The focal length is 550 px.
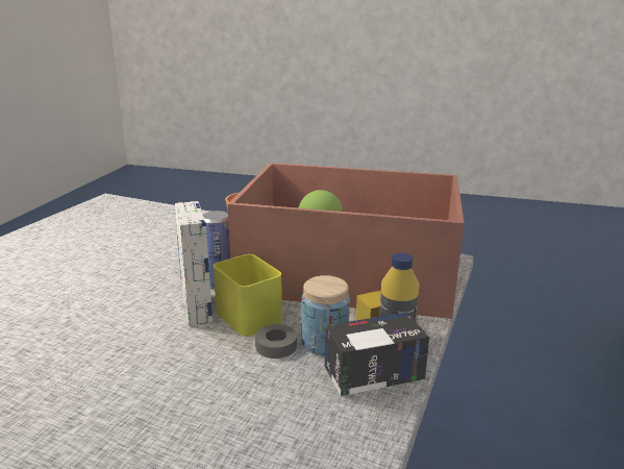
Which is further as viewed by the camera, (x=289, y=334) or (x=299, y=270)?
(x=299, y=270)

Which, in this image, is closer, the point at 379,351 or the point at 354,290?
the point at 379,351

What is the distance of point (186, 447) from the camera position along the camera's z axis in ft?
2.108

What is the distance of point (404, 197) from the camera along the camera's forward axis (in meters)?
1.106

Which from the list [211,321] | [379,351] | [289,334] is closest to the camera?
[379,351]

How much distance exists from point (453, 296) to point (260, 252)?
32.6 centimetres

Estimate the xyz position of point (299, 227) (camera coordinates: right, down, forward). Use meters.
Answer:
(-0.020, -0.011, 0.899)

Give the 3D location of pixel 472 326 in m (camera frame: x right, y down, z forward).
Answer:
(0.669, 0.384, 2.295)

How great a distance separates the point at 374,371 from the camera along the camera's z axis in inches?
28.67

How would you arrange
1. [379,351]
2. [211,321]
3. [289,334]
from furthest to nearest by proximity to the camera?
[211,321] → [289,334] → [379,351]

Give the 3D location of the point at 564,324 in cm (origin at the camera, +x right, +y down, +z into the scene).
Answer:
(106.2, 38.0, 231.6)

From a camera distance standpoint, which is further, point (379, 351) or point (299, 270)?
point (299, 270)

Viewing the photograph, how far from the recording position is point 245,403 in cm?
71.3

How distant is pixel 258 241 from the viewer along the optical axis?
3.030 ft

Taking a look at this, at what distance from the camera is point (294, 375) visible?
0.767 meters

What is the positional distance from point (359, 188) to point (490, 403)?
1.113 metres

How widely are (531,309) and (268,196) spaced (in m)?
1.733

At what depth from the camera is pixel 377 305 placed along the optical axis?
856 millimetres

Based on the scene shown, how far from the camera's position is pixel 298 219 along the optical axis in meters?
0.894

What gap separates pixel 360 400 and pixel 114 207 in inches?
35.53

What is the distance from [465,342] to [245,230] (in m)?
1.522

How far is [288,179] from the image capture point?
1141 mm

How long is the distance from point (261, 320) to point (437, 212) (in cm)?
44.7
